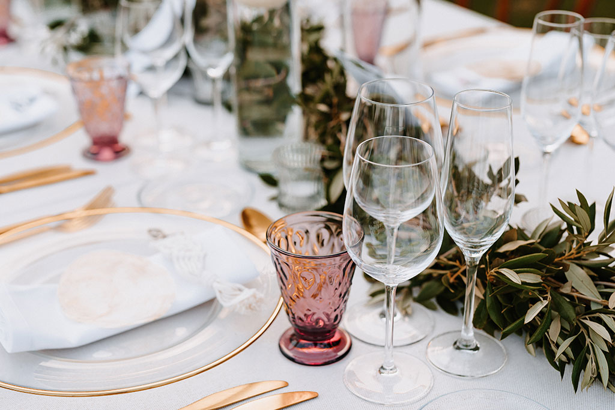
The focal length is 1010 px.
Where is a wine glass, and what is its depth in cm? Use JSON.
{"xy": [476, 215], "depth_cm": 77.3}
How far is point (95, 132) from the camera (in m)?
1.163
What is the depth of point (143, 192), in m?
1.079
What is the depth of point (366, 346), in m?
0.838
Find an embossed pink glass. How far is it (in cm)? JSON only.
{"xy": [312, 285], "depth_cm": 80.1}
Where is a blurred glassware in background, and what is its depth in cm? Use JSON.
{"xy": [552, 91], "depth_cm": 95.9}
